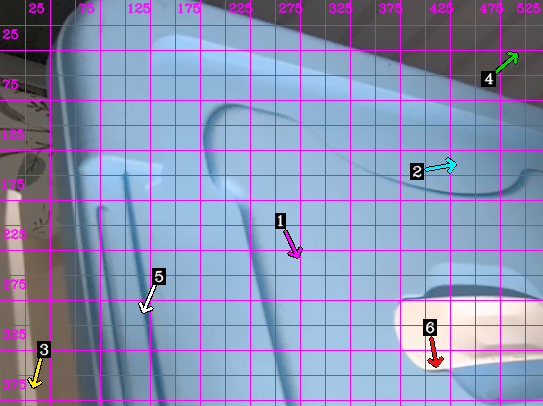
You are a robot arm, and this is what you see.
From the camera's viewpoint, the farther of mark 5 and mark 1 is mark 1.
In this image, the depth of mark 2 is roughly 27.9 cm.
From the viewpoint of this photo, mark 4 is 55.1 cm away.
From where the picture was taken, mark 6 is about 20.1 cm away.
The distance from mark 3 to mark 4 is 51.4 cm.
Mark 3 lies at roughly 13.4 cm from the camera.
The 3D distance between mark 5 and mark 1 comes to 6.0 cm.
